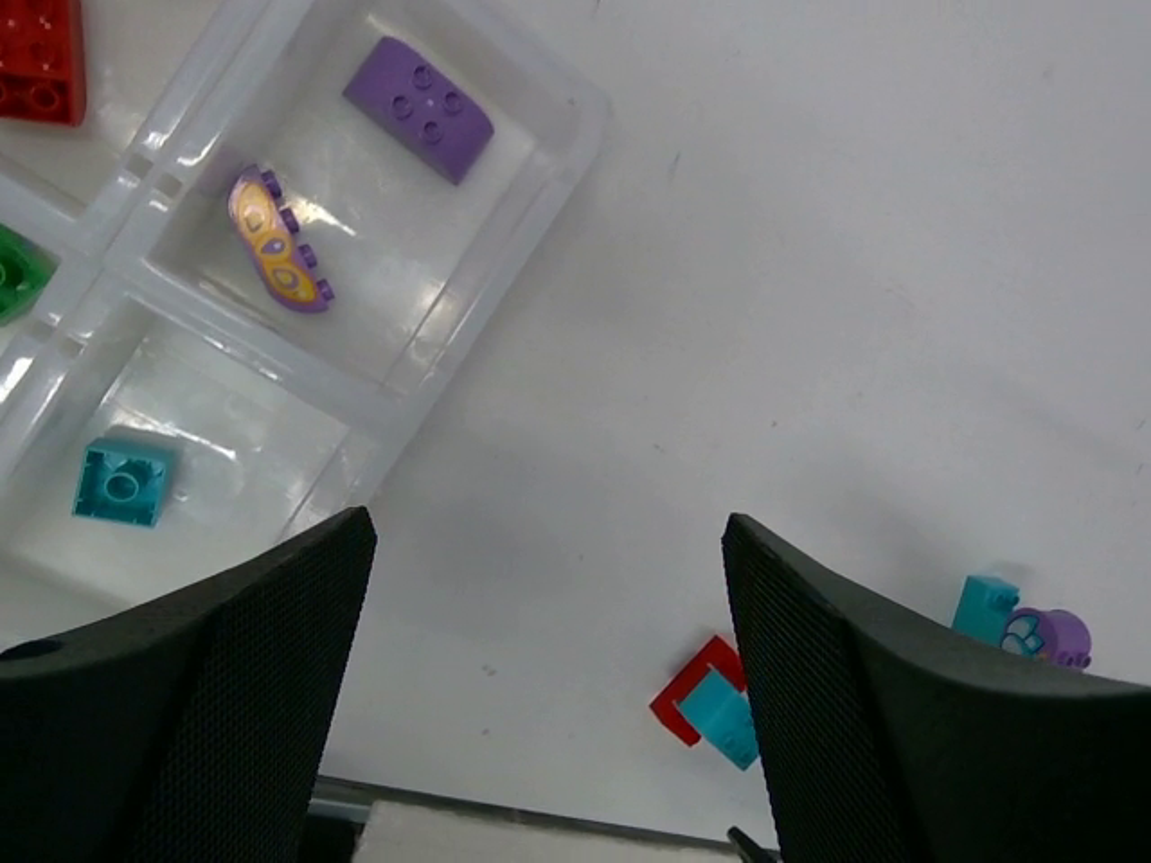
Query: In a mirrored copy of the camera image, which side of the cyan brick seen at (123, 480) would the flat purple brick seen at (419, 110) appear on: right or left?
Result: Left.
Query: After applying np.flipud to the image, which would appear lower, the cyan brick seen at (123, 480) or the red brick seen at (40, 54)?
Result: The red brick.
Query: Suppose someone mistakenly exchanged the positions of the cyan brick seen at (123, 480) and the flat purple brick seen at (419, 110). Would the flat purple brick seen at (419, 110) end up on the left or right of the cyan brick seen at (123, 480) from this camera's view?
Result: Left.
